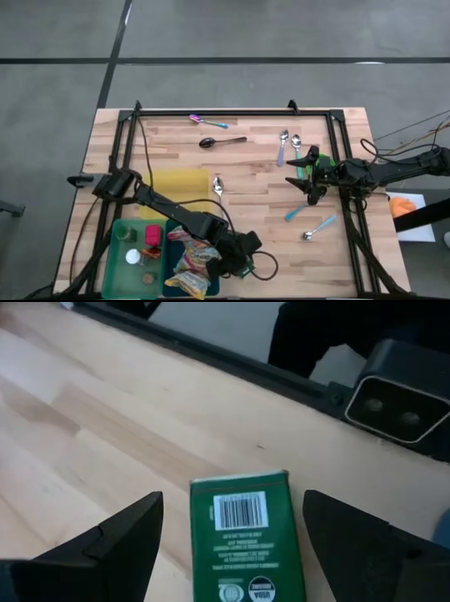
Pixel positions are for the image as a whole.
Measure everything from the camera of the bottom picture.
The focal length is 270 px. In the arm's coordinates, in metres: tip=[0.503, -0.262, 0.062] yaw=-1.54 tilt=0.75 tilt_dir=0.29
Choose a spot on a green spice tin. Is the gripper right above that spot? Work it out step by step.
Green spice tin: at (246, 535)
Spot straight below the gripper: (245, 516)
Gap right in the picture ~ 0.001 m
Gap up in the picture ~ -0.010 m
Picture right, in the arm's axes = (cos(yaw), sin(yaw)) = (cos(-1.54), sin(-1.54)) = (0.031, -1.000)
Picture up, in the arm's axes = (-sin(yaw), cos(yaw)) = (1.000, 0.031)
Move = gap right * picture right + gap up * picture up = 0.001 * (0.031, -1.000) + (-0.010) * (1.000, 0.031) = (-0.010, -0.001) m
New position = tip + move = (0.503, -0.262) + (-0.010, -0.001) = (0.493, -0.263) m
Length of the move = sqrt((-0.010)**2 + (-0.001)**2) = 0.010 m
Lined up (within 0.02 m)? 0.010 < 0.02, so yes
